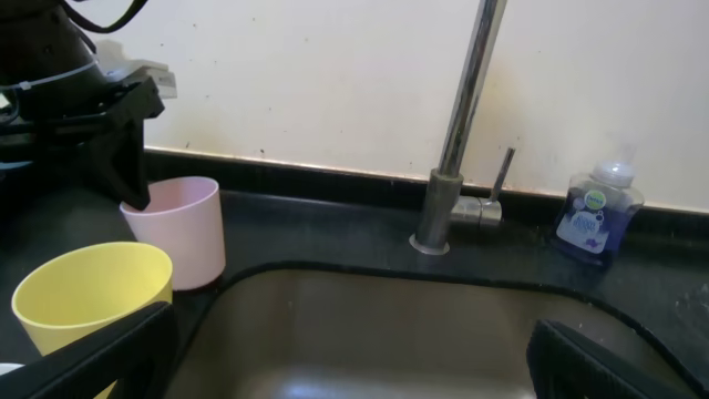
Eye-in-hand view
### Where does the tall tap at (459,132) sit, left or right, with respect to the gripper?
right

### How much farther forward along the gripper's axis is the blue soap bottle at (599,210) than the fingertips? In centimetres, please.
approx. 26.5 cm

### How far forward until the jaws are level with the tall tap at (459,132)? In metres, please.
approx. 0.262 m

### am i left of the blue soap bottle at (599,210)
yep

